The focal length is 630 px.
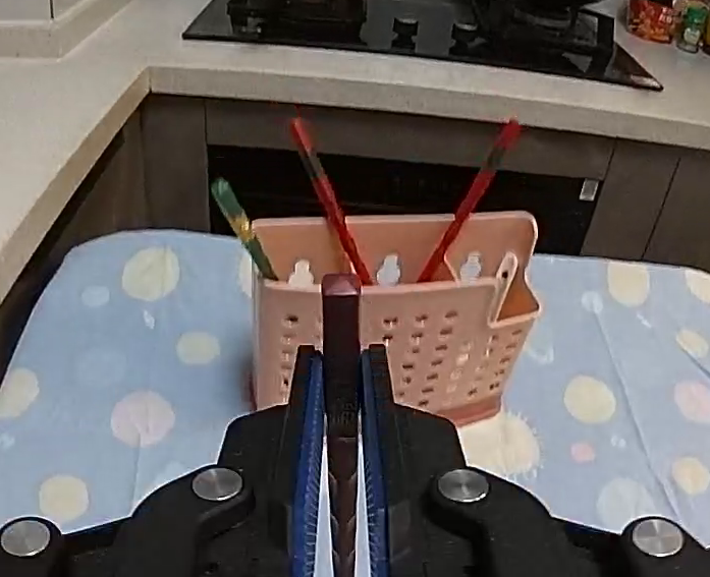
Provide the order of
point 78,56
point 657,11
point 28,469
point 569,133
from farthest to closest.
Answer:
1. point 657,11
2. point 569,133
3. point 78,56
4. point 28,469

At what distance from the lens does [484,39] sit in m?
0.950

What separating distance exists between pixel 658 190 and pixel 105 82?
82.1cm

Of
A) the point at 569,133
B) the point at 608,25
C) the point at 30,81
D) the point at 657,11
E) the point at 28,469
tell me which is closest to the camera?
the point at 28,469

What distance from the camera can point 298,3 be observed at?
0.963 meters

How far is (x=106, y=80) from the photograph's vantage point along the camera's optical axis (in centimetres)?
71.0

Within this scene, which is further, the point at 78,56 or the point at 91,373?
the point at 78,56

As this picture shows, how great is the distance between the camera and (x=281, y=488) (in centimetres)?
8.5

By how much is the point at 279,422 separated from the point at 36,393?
39.0cm

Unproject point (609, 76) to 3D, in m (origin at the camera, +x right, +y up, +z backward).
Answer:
(0.404, 0.322, -0.888)

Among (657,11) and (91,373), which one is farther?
(657,11)

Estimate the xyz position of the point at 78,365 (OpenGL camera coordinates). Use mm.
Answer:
(-209, -64, -444)

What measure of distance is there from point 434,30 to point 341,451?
0.969 metres

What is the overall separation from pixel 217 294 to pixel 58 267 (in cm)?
18.1

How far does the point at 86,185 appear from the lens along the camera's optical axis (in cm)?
63.2

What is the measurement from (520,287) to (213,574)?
37.7cm

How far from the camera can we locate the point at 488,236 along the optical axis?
416 mm

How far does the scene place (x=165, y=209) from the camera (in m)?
0.929

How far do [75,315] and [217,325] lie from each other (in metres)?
0.120

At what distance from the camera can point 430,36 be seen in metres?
0.943

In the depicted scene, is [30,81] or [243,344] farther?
[30,81]

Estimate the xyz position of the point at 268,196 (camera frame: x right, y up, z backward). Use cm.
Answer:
(-12.8, 13.5, -91.7)

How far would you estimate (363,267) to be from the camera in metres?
0.392
